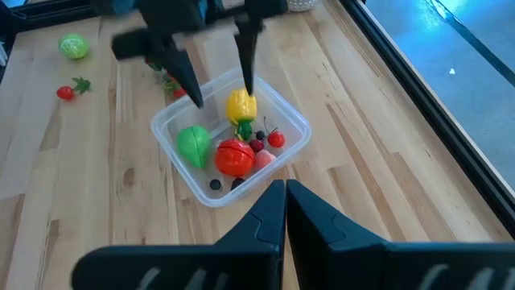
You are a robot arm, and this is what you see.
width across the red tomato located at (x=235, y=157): 2.0 inches
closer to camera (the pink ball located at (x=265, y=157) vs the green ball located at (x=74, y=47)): the pink ball
